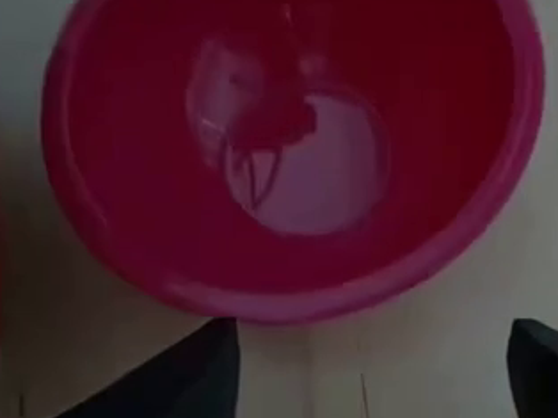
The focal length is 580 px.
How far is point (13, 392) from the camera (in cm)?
17.1
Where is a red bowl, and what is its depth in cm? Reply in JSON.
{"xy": [292, 107], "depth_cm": 17.7}
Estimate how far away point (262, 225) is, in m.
0.166
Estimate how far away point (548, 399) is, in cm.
9.0
